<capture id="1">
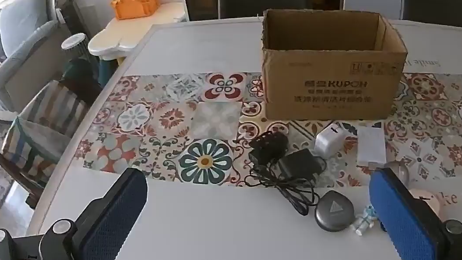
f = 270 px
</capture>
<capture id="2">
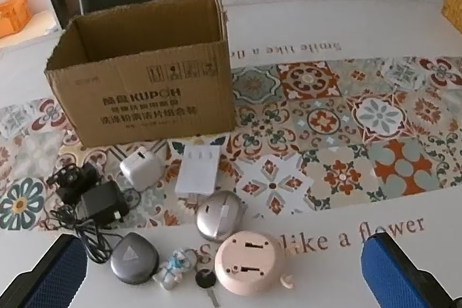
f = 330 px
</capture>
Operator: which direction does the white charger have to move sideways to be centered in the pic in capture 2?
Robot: right
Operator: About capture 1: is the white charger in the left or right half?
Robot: right
